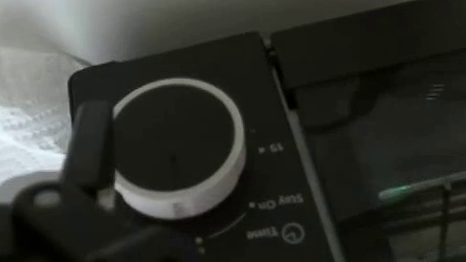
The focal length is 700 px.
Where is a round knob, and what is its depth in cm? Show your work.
Location: (179, 124)
Endpoints: (178, 77), (181, 218)
Apparent span = √((181 − 178)² + (218 − 77)²) = 141 px
Real span ≈ 4.1 cm
Depth = focal length × real span / apparent span = 700 × 4.1 / 141 = 20.4 cm
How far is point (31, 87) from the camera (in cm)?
25.6
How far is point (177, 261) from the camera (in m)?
0.09
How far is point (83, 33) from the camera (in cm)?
26.7
